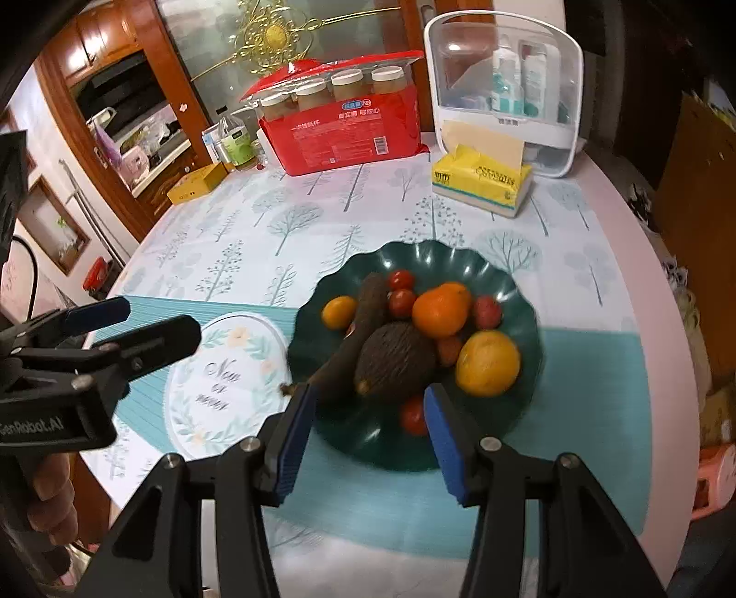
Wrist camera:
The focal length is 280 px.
| sensor-to-green plate at pixel (511, 288) distance | 25.3 centimetres |
| Euclidean the green plate at pixel (511, 288)–the surface at (404, 447) | 18.1 centimetres |
| the banana at pixel (364, 322) depth from viewpoint | 25.0 centimetres |
| farther object (the surface at (179, 279) | the surface at (279, 365)) | the surface at (179, 279) |
